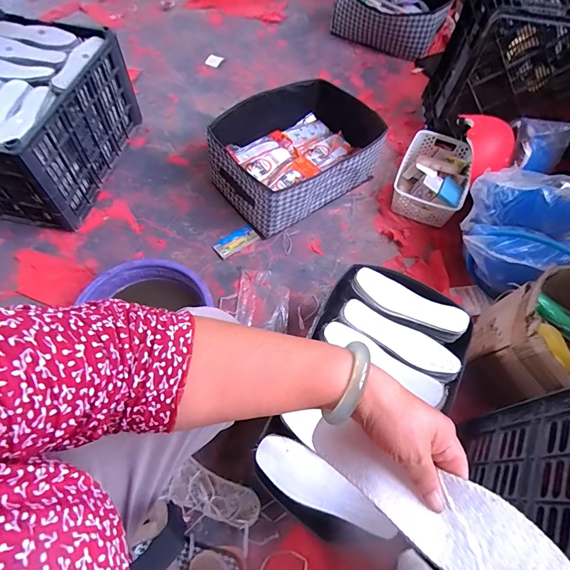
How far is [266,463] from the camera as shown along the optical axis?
1.902 feet

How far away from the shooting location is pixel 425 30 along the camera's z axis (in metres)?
1.417

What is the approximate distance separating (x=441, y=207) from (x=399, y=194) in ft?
0.406

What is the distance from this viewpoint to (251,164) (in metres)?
1.056

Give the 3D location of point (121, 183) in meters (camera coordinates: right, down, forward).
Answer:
(-0.493, -0.305, 1.101)

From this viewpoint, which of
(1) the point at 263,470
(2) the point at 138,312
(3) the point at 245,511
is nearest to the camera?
(2) the point at 138,312

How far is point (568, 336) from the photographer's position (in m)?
0.729

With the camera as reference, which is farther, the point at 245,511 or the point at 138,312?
the point at 245,511

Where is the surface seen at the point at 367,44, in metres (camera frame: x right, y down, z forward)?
(0.357, -1.043, 1.586)

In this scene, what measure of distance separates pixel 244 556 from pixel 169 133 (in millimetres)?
1171

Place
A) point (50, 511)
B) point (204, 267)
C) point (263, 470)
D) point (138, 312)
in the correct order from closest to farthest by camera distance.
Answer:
point (50, 511)
point (138, 312)
point (263, 470)
point (204, 267)

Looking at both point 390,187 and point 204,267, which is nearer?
point 204,267

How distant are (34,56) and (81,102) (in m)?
0.261

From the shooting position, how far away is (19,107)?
34.76 inches

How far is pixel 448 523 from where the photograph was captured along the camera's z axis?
11.66 inches

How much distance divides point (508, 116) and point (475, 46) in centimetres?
26.6

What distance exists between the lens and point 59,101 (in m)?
0.917

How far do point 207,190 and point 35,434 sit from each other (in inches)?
37.94

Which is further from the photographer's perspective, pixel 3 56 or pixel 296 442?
pixel 3 56

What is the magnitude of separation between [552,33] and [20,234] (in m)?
1.519

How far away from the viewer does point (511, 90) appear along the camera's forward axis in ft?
3.493

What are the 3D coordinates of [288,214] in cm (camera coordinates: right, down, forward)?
(1.0, -18.5, 96.1)

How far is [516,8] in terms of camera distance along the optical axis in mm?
897
